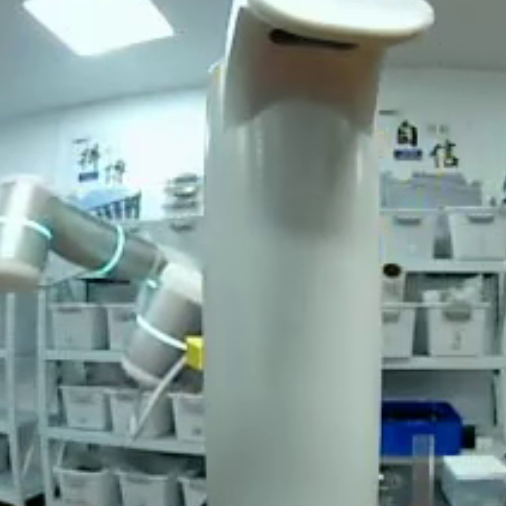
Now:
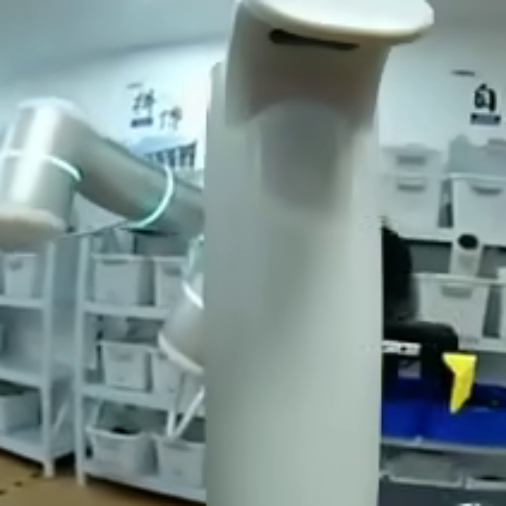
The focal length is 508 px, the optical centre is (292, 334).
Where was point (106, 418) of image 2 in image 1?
[70, 458]
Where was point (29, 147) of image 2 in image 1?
[11, 213]
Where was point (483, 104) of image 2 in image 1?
[405, 140]
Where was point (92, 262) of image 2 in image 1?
[49, 312]
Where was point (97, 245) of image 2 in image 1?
[52, 296]
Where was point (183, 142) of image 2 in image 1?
[128, 194]
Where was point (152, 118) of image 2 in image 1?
[98, 172]
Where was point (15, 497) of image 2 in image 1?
out of view
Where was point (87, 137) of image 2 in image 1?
[55, 203]
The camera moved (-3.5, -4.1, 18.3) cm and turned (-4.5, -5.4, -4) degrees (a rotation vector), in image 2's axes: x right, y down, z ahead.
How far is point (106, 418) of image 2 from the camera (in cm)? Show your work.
Same point in image 1: (70, 458)
Lens distortion: too large to triangulate
Estimated depth ≈ 264.3 cm
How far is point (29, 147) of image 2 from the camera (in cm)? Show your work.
Same point in image 1: (11, 213)
Lens distortion: too large to triangulate
Estimated depth ≈ 52.9 cm
